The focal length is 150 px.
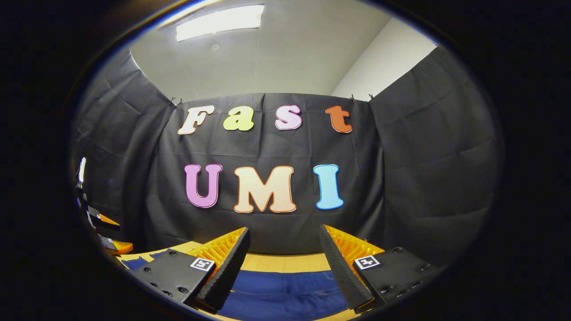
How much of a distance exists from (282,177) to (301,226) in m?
0.350

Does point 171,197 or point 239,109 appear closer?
point 171,197

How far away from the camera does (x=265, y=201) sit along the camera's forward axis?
0.779 meters

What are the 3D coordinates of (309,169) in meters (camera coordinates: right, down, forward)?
(0.137, 0.035, 0.830)

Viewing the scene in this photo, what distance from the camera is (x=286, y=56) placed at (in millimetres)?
1300

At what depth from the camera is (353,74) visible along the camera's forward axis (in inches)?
48.46

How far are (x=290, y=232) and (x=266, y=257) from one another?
230 millimetres

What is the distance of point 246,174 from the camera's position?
0.800 meters

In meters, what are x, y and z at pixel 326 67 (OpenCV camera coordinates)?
(0.527, -1.440, 1.410)

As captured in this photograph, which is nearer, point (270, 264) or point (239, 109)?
point (270, 264)

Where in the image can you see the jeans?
[285,290]

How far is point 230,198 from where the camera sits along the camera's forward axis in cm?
77.2

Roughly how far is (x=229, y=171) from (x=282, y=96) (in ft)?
2.335

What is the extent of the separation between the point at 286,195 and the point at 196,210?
580mm

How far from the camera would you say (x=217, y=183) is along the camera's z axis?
30.25 inches

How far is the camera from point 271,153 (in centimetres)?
83.8

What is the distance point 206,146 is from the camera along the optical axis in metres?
0.796
